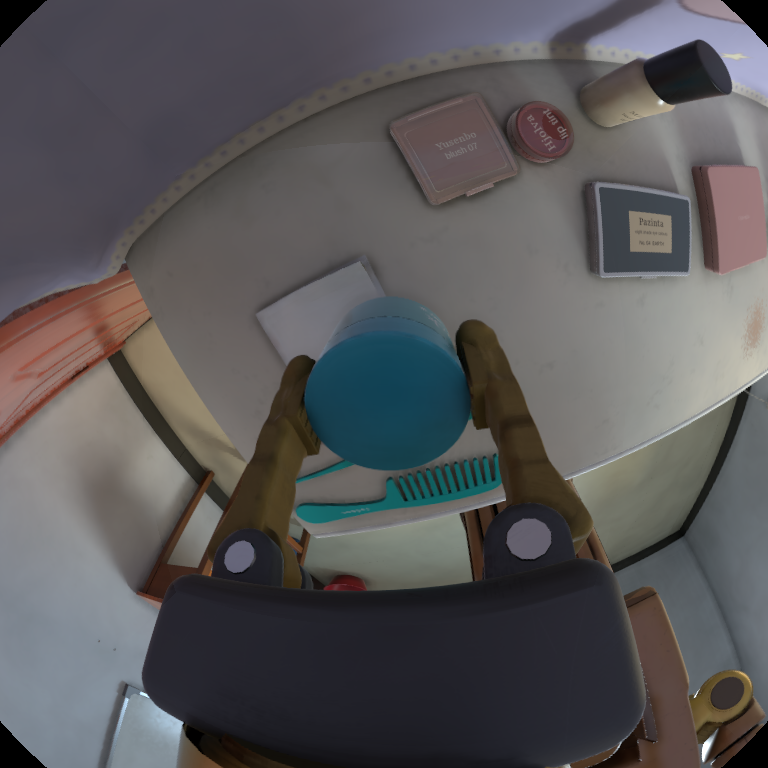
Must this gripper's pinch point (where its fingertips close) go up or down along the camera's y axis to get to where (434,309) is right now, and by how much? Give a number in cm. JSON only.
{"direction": "up", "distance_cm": 4.0}

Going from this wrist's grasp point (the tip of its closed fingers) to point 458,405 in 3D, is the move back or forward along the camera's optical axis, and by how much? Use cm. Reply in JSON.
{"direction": "back", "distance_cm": 3.0}

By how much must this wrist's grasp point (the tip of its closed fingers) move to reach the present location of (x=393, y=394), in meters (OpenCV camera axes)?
(0.001, 0.011, -0.031)

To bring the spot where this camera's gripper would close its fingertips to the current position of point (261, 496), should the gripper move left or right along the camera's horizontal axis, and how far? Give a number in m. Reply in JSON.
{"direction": "left", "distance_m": 0.038}

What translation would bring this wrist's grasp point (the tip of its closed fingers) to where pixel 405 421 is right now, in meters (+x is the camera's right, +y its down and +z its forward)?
(0.005, 0.021, -0.026)

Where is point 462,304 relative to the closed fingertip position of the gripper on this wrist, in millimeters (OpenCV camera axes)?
(48, -44, 53)

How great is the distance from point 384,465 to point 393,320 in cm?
5.7

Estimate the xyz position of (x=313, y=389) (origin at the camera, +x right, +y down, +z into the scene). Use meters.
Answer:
(-0.024, 0.002, 0.105)

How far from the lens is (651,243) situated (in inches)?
5.51

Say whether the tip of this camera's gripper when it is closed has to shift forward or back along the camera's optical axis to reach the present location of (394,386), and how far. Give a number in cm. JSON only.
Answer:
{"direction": "back", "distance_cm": 3.3}

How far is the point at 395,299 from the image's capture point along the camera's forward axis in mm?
129

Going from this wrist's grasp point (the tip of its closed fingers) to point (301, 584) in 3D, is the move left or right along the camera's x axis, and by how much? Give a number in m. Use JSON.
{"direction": "left", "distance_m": 0.025}

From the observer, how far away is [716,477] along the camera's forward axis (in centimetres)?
126.1

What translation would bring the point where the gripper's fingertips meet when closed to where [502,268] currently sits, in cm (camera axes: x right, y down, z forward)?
(7.2, -6.5, 3.9)

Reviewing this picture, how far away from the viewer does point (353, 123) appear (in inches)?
5.29

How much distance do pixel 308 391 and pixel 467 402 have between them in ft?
0.18

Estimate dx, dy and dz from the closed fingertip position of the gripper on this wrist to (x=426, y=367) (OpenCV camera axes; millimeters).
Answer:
(11, 2, -37)

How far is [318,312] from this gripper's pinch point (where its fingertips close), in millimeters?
82

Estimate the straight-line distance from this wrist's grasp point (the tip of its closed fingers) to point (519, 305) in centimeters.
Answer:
11.0

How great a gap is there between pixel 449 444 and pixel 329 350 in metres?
0.06
